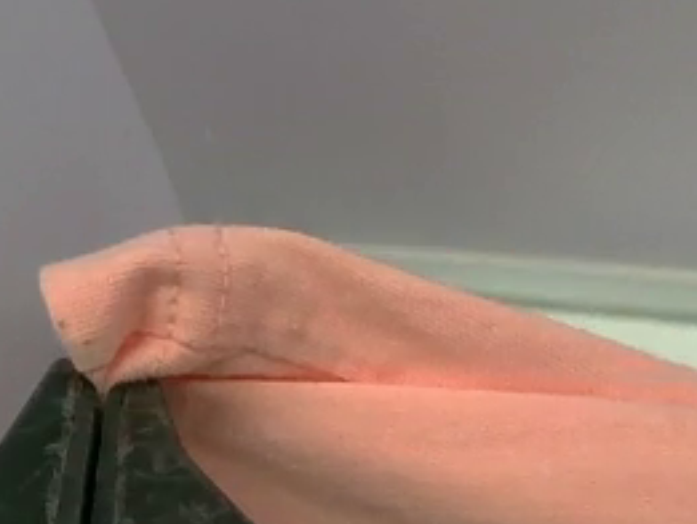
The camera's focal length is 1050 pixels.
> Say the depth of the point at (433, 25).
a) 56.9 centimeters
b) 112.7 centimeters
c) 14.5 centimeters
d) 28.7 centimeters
a
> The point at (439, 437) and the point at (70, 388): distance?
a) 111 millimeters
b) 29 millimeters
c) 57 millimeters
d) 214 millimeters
c
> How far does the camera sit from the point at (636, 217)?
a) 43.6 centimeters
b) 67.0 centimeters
b
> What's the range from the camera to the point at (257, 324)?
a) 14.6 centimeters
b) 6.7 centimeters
a
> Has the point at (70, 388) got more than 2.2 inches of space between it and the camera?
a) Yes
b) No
a
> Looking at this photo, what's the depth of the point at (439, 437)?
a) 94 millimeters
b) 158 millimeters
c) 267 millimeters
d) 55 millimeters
b
